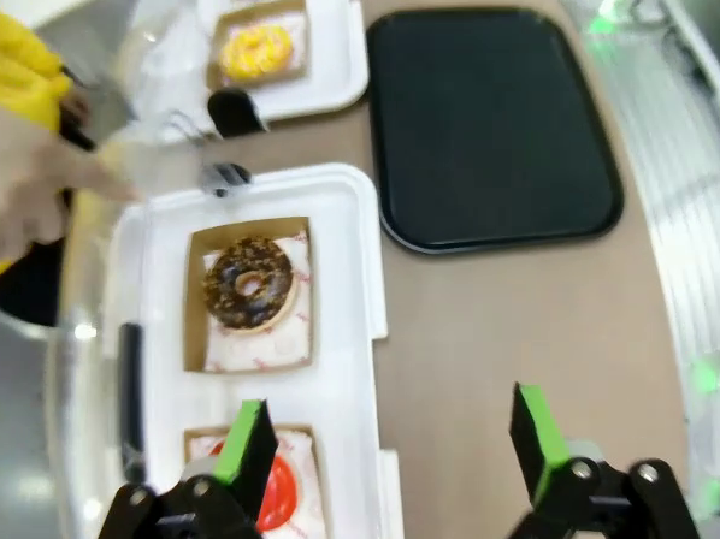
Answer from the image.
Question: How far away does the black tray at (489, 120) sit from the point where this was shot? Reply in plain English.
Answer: Estimated at 45.7 cm.

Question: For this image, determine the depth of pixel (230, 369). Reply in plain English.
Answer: It's 39.9 cm away.

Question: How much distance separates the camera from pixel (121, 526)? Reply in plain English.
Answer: About 7.7 cm.

